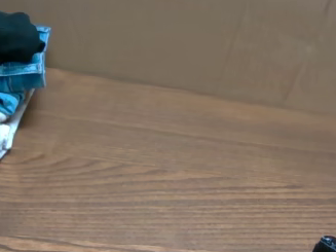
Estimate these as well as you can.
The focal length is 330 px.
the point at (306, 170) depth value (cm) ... 49.1
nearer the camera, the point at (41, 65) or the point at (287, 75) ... point at (41, 65)
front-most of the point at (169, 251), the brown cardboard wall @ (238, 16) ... point at (169, 251)
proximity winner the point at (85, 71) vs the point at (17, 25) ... point at (17, 25)
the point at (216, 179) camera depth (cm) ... 41.7
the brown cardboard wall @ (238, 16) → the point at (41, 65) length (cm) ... 35.3
